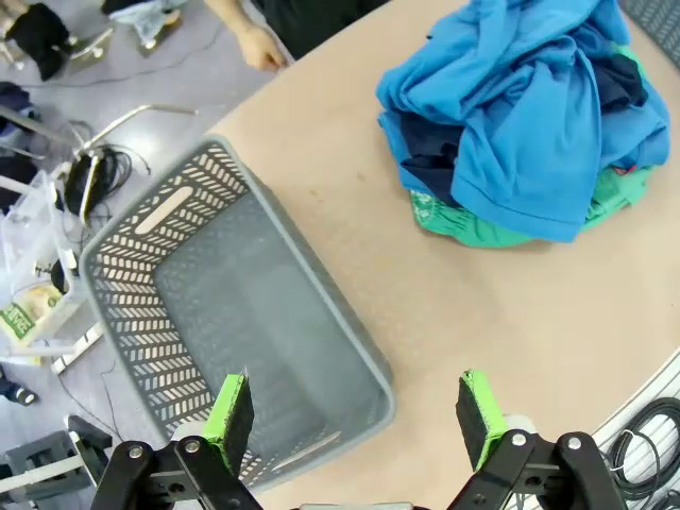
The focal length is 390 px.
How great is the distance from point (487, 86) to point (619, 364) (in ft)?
1.11

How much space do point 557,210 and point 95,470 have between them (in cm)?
208.2

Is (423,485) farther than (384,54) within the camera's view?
No

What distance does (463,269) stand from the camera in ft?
1.32

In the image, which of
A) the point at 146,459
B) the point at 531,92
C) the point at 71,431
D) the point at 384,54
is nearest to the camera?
the point at 146,459

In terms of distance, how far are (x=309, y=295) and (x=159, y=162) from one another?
1.41 m

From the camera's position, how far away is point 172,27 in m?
1.63

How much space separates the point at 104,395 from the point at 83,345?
0.829ft

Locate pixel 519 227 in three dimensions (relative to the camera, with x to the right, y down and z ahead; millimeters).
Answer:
(157, -27, 315)

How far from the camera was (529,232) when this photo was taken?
31.7cm

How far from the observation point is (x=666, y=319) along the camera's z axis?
34.0cm

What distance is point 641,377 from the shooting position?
1.119 ft

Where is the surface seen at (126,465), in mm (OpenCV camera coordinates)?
(-55, 53, 78)

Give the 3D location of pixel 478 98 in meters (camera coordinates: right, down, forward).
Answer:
(0.113, -0.131, 0.284)

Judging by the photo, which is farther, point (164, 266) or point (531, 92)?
point (164, 266)

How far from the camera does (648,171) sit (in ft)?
1.08

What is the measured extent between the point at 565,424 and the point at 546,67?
371 mm

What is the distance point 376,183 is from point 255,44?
428 millimetres

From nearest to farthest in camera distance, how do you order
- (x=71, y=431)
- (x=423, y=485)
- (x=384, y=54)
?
(x=423, y=485) < (x=384, y=54) < (x=71, y=431)

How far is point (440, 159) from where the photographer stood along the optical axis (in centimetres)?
34.6

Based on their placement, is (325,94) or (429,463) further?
(325,94)

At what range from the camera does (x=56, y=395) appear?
156.8 cm

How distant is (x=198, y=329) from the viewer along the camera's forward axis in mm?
453
